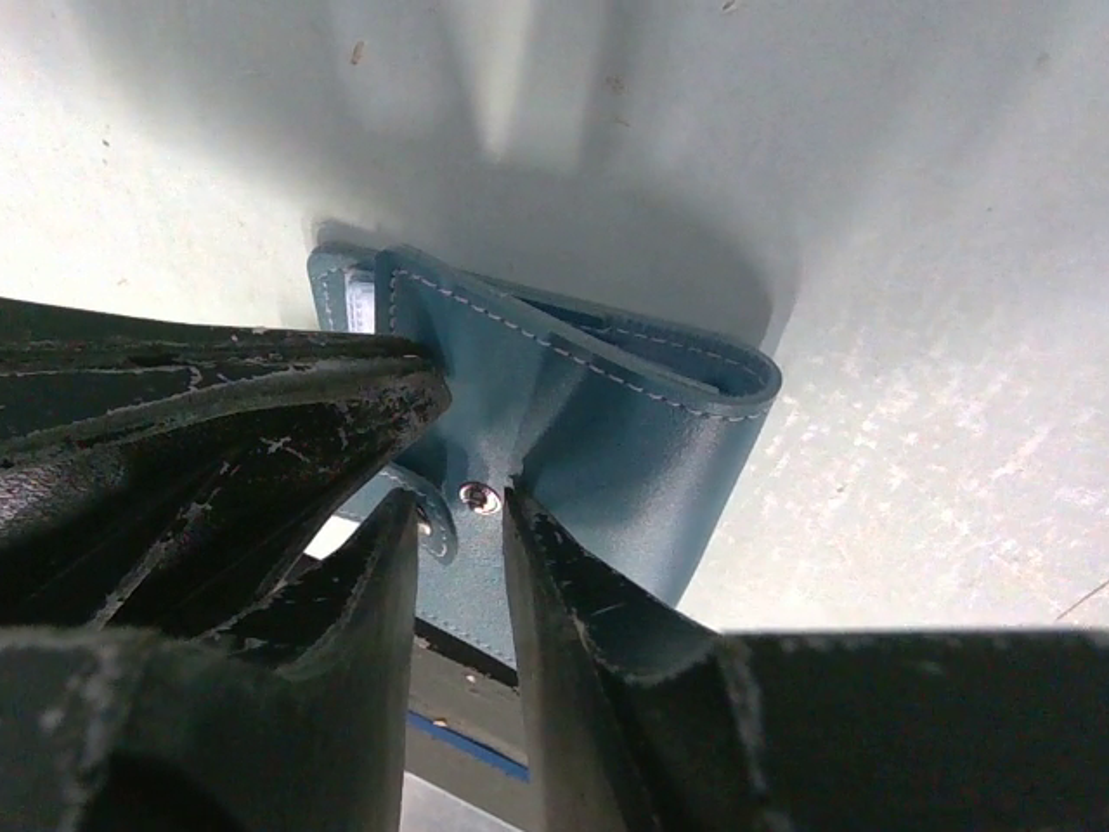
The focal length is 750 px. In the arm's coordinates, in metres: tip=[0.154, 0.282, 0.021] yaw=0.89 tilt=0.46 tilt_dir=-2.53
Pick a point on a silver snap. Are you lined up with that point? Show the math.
Silver snap: pixel (479, 498)
Spot straight below the gripper: (468, 497)
Offset right in the picture ≈ 0.003 m
Offset up in the picture ≈ 0.001 m
Picture right, in the arm's axes = (cos(yaw), sin(yaw)) = (cos(0.89), sin(0.89)) = (0.629, 0.777)
Picture up, in the arm's axes = (-sin(yaw), cos(yaw)) = (-0.777, 0.629)
Move = offset right × picture right + offset up × picture up = 0.003 × (0.629, 0.777) + 0.001 × (-0.777, 0.629) = (0.001, 0.003) m
Goal = tip + move = (0.154, 0.282) + (0.001, 0.003) = (0.155, 0.285) m
Length of the move = √(0.001² + 0.003²) = 0.003 m
Lined up (within 0.02 m)? 0.003 < 0.02, so yes
